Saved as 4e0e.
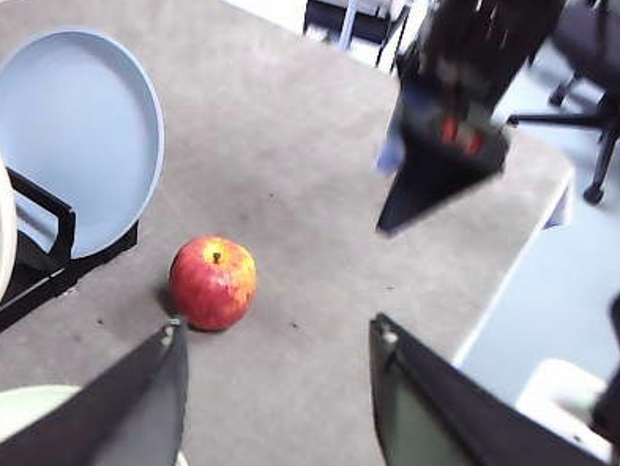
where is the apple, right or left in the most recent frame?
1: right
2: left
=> 2
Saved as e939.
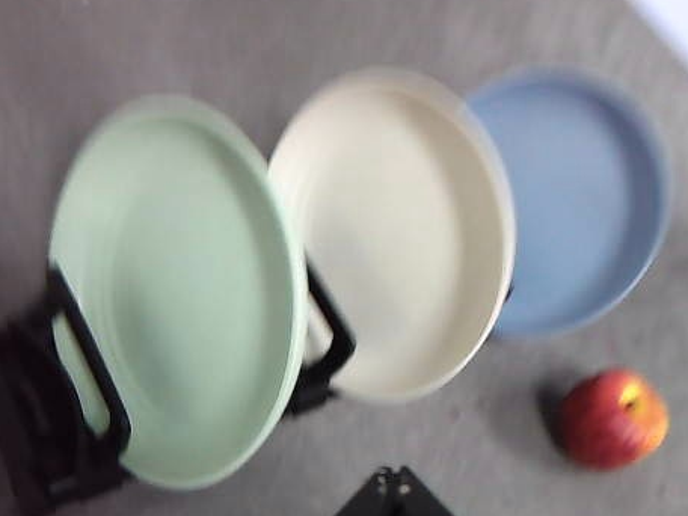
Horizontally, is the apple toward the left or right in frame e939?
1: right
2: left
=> 1
